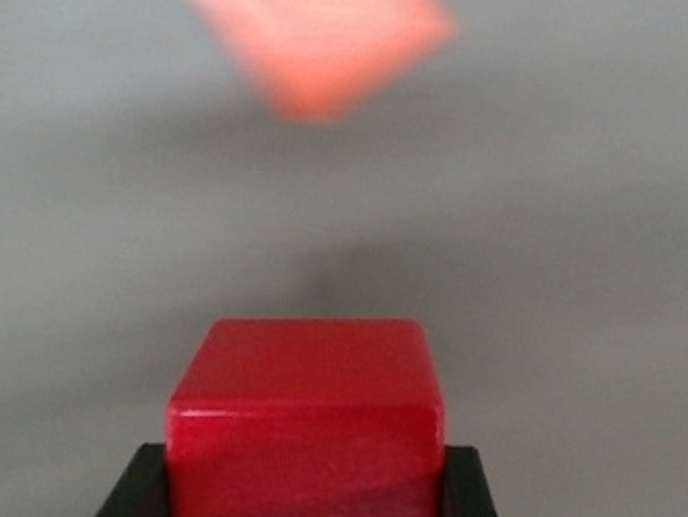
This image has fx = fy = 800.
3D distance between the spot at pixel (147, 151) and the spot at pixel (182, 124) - 16 mm.
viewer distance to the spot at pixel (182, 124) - 278 mm.
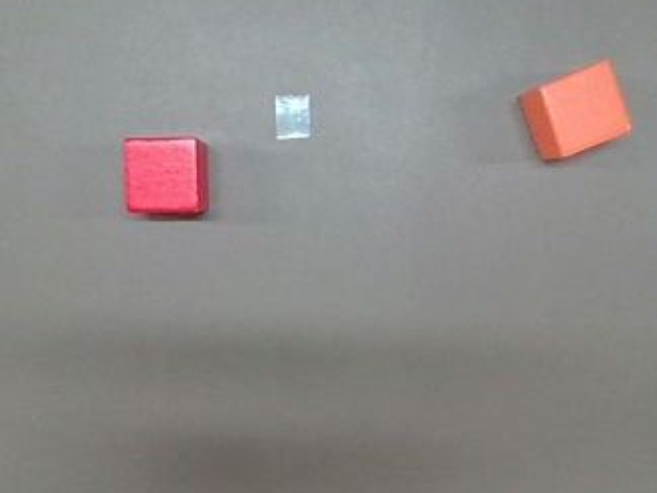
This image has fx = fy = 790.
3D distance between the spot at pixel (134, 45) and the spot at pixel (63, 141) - 84 mm.
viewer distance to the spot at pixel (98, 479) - 583 mm.
